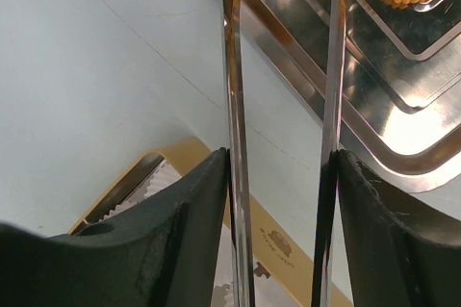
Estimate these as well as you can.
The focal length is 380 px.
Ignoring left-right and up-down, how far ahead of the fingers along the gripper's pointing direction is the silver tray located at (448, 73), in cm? 8.1 centimeters from the fingertips.
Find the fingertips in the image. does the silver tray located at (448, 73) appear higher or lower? In the image, the silver tray located at (448, 73) appears higher than the fingertips.
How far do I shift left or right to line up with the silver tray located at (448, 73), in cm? Should be 10.0 centimeters right.
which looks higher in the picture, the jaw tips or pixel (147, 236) In the picture, the jaw tips appear higher than pixel (147, 236).
